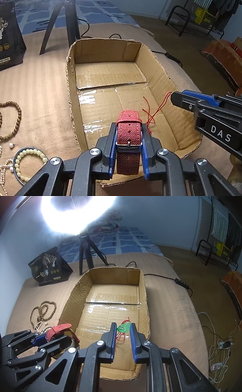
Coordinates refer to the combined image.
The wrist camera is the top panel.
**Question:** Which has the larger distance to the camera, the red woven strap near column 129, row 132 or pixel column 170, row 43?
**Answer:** Pixel column 170, row 43.

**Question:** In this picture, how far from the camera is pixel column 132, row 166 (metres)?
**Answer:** 0.096m.

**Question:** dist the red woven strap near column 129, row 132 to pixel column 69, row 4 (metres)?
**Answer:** 0.271m.

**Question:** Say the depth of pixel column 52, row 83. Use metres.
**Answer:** 0.242m.

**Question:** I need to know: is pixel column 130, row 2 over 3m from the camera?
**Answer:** No.

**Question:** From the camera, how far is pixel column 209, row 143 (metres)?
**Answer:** 0.238m.

